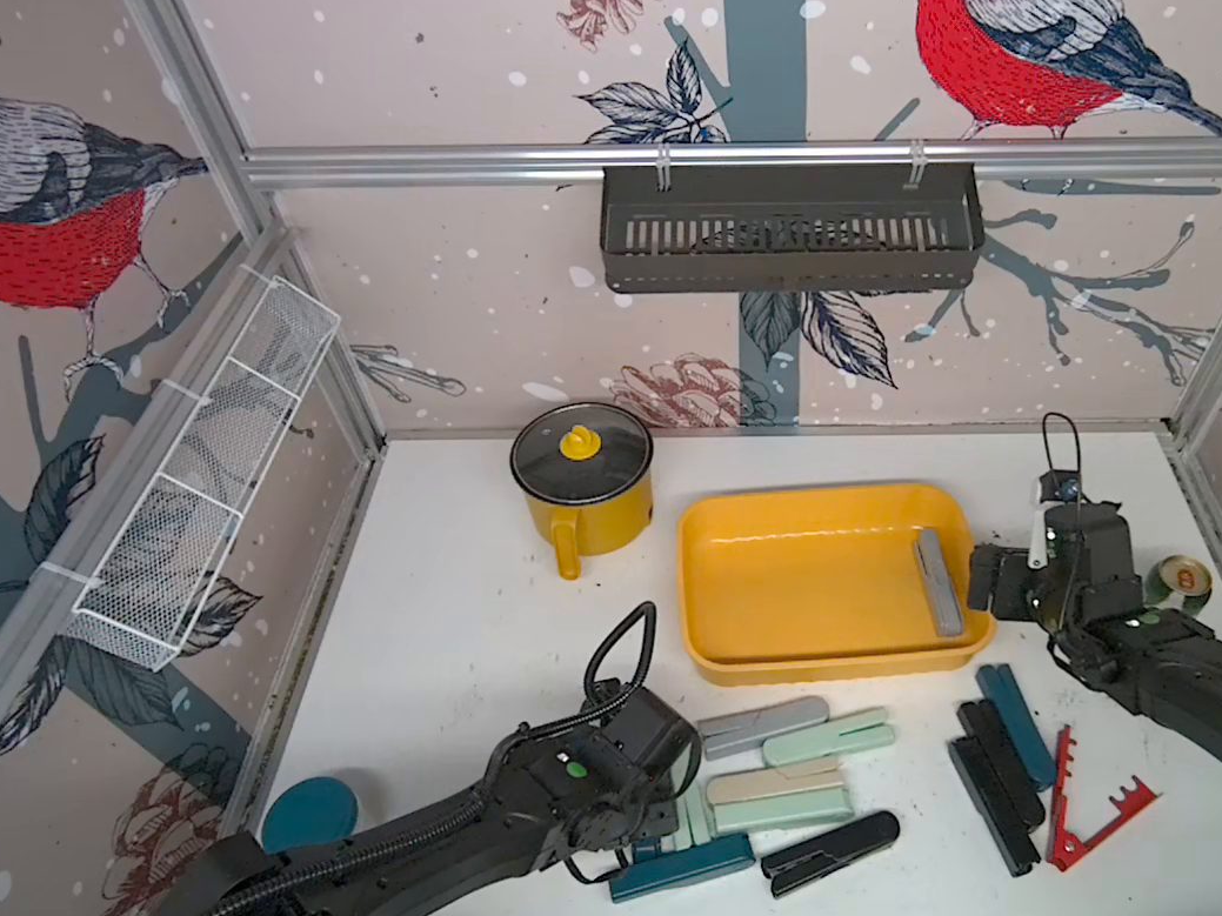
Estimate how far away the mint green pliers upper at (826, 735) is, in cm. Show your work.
Opposite edges: (759, 749), (893, 721)
Real span ≈ 14.8 cm
Span in the image = sqrt((893 - 759)^2 + (749 - 721)^2) = 137 px
Focal length ≈ 850 px
Distance from the camera = focal length * real span / span in the image = 850 * 14.8 / 137 = 91.8 cm
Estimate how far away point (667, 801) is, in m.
0.776
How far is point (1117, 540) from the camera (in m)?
0.682
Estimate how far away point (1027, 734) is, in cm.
91.5
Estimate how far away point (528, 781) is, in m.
0.595
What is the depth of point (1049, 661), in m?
0.995
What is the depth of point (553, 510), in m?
1.008
